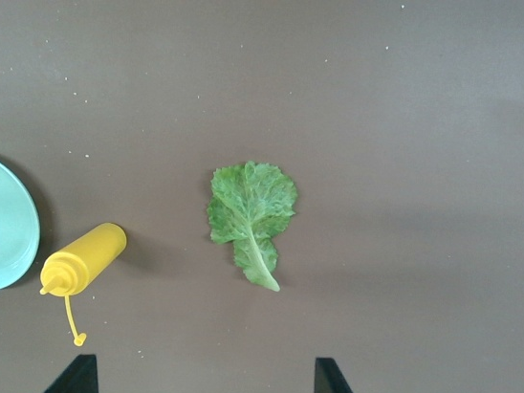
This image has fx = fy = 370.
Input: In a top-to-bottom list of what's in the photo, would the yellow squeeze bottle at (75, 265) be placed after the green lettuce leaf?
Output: yes
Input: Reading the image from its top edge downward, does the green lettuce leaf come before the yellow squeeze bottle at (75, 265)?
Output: yes
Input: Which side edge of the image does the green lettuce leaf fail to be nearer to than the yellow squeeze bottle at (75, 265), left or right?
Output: left
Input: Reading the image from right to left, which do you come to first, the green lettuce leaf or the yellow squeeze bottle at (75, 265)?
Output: the green lettuce leaf
